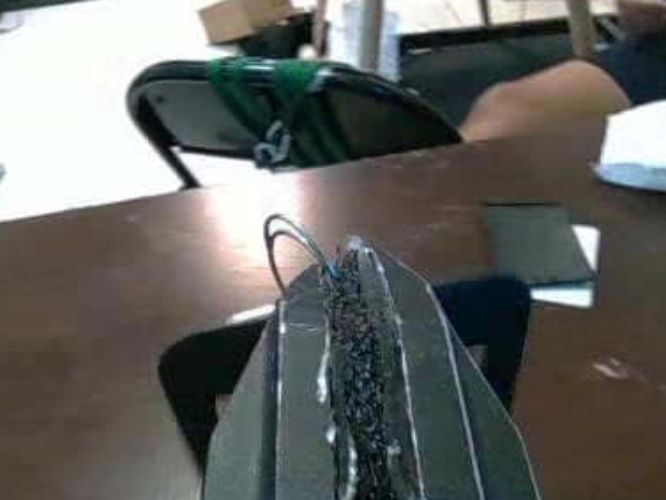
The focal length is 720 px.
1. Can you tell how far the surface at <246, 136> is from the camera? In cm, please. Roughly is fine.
84 centimeters
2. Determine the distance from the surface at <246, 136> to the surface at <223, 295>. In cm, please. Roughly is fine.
38 centimeters
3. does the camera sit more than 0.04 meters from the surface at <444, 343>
yes
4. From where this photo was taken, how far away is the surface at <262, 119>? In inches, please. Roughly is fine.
31 inches
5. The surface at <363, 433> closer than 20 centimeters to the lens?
yes
